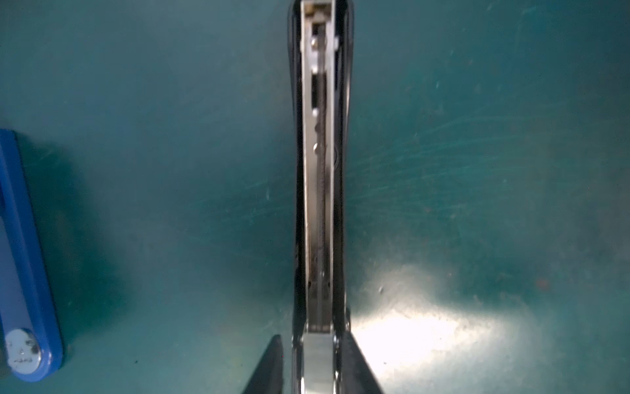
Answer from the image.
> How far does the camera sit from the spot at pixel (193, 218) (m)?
~0.131 m
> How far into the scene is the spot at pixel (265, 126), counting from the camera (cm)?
~12.3 cm
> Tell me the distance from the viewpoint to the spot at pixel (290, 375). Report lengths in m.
~0.130 m
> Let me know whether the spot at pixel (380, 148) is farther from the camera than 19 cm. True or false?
false
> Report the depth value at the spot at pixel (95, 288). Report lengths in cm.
~14.3 cm
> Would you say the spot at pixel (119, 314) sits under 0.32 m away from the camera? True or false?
true
